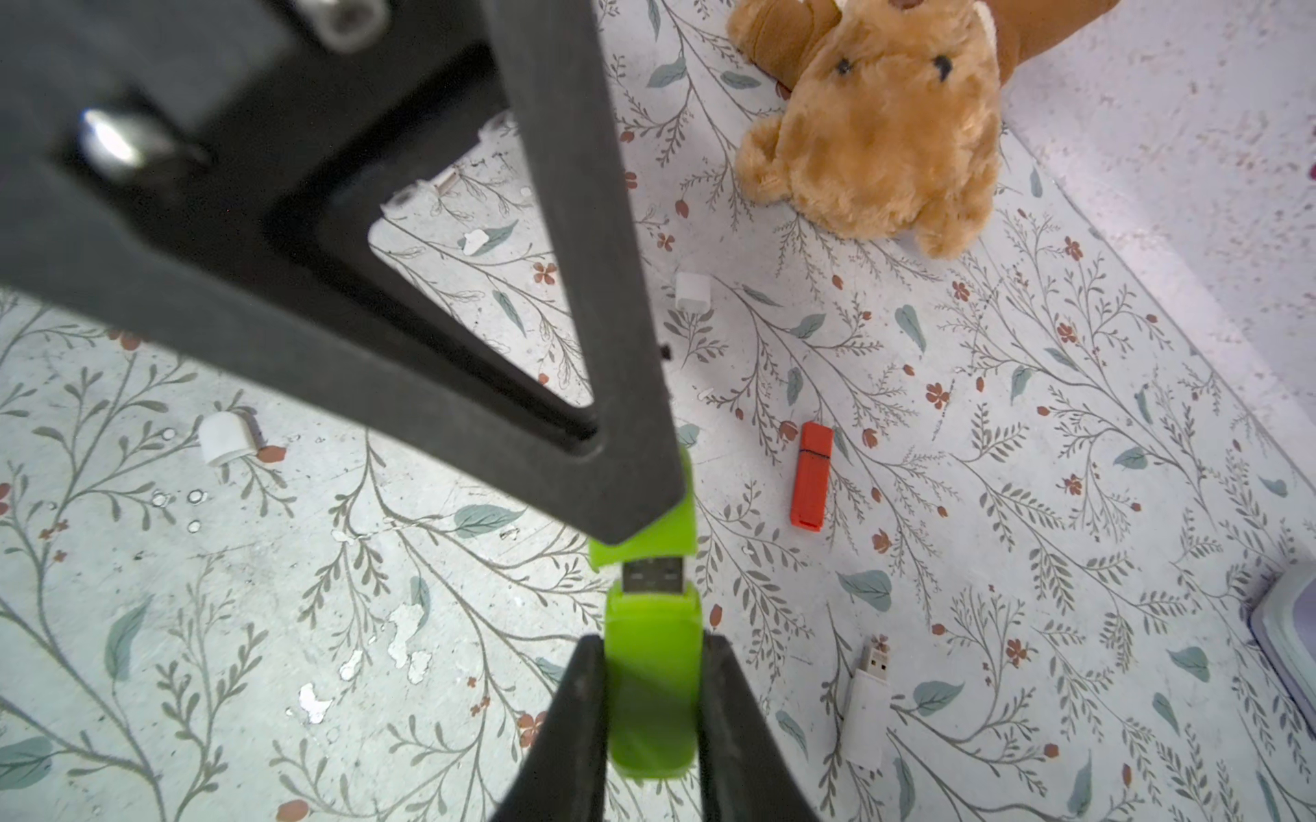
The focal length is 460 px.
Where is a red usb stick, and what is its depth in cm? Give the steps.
Location: (815, 435)
Opposite edges: (805, 529), (818, 424)
Apparent size = √((818 − 805)² + (529 − 424)²) = 106 px
Actual size ≈ 5.5 cm
Depth = focal length × actual size / apparent size = 460 × 5.5 / 106 = 23.9 cm
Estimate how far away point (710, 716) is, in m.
0.075
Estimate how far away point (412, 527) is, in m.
0.212
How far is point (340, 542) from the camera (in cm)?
20.4
